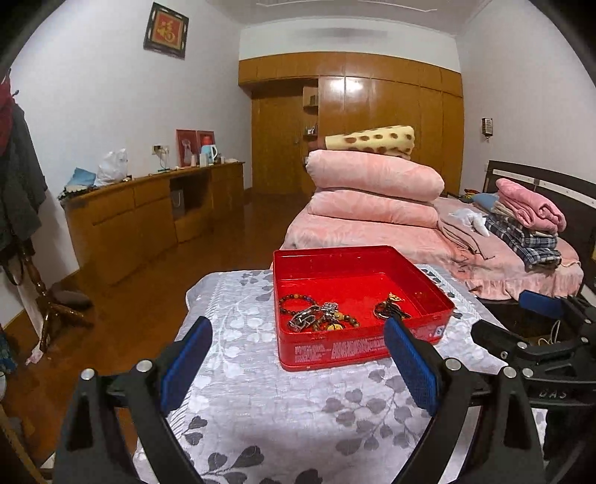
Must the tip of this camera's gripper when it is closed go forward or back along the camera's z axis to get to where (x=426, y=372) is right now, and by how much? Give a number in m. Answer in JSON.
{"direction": "back", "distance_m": 0.064}

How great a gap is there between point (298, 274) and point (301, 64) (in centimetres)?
361.6

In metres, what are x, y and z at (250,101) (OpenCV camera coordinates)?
(-0.861, -2.758, 3.406)

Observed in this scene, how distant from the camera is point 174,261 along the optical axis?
1.543m

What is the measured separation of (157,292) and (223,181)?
60.83 inches

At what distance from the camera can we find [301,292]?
42.2cm

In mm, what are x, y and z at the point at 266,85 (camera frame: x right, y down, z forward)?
(-534, -2812, 3032)

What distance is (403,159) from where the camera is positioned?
935 millimetres

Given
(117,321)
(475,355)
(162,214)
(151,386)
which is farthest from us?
(162,214)

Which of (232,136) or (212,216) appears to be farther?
(232,136)

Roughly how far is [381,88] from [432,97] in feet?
2.664

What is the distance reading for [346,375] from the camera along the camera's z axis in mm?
250

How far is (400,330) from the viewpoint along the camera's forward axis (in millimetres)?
94

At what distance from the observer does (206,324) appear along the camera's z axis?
0.104 meters

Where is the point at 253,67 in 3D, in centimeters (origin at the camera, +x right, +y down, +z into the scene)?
(-71.4, -299.8, 272.9)

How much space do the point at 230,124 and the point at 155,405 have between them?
3704mm

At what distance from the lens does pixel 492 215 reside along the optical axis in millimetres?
1027

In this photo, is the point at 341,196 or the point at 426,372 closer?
the point at 426,372

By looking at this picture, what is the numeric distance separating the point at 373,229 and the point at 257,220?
5.767ft

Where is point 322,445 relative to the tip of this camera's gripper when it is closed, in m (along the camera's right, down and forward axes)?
(0.024, 0.154, 0.035)

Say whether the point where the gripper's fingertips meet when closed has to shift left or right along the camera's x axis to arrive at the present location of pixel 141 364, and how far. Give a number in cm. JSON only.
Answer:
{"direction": "left", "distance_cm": 5.9}

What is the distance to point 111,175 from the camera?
3.508 ft

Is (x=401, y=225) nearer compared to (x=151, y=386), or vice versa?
(x=151, y=386)

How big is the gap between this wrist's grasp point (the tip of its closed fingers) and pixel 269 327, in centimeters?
22.2

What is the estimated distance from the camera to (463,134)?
98.24 inches

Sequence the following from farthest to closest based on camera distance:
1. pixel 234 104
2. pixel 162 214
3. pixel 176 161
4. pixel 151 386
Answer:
pixel 234 104
pixel 176 161
pixel 162 214
pixel 151 386

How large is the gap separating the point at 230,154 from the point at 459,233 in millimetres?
3261
